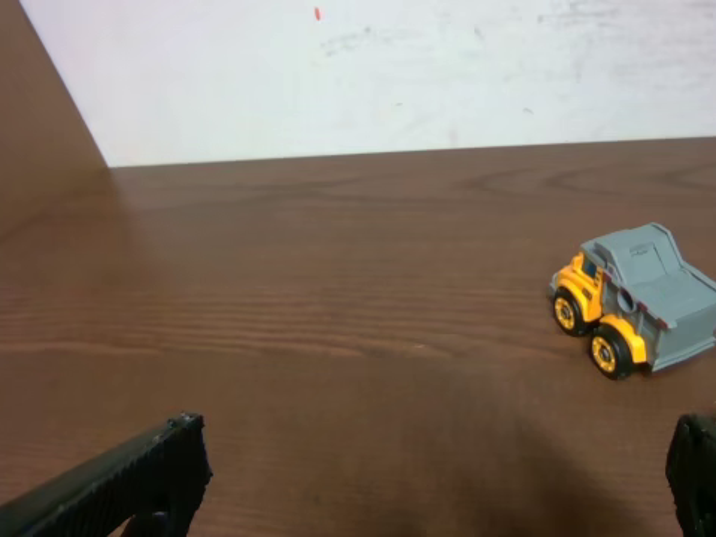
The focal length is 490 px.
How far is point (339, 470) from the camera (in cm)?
26.7
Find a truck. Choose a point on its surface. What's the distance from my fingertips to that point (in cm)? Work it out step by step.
Where the fingertips would meet: pixel (424, 440), depth ≈ 9.5 cm
Truck: pixel (637, 300), depth ≈ 26.6 cm
Forward = object depth - fingertip depth = 26.6 - 9.5 = 17.1 cm
Right of the fingertips ≈ 11.5 cm
Down from the fingertips ≈ -1.7 cm
Total distance = sqrt(forward^2 + right^2 + down^2) = sqrt(17.1^2 + 11.5^2 + (-1.7)^2) = 20.7 cm
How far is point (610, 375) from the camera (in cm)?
29.3
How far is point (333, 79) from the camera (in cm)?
57.4
